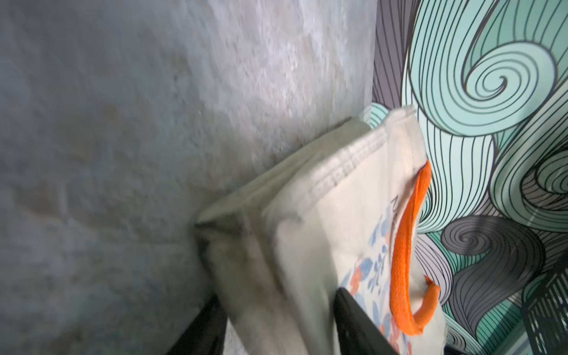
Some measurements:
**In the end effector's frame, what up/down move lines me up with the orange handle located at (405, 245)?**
The gripper's vertical error to the orange handle located at (405, 245), expressed in its own frame, is 31 mm down.

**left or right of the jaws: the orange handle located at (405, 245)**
Relative to my fingers, the orange handle located at (405, 245) is on my right.

